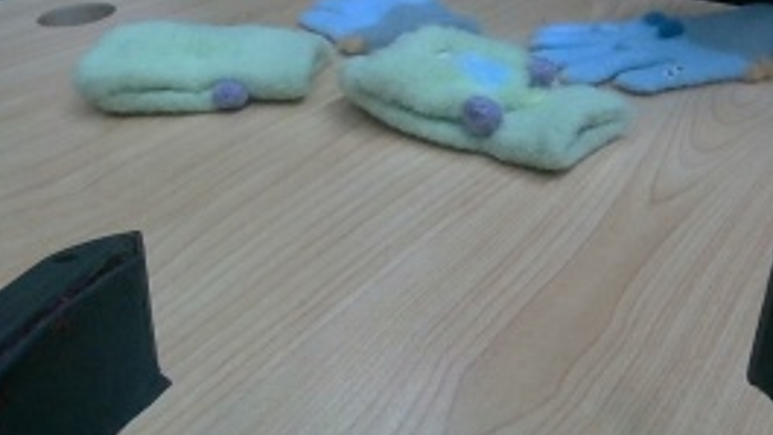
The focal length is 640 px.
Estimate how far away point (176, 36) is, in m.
0.313
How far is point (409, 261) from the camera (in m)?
0.205
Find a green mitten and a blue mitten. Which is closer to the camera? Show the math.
Green mitten: at (450, 86), depth ≈ 25.8 cm
Blue mitten: at (663, 54), depth ≈ 31.1 cm
Comparison: 25.8 < 31.1
Closer to the camera: green mitten
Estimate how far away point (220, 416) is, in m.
0.159
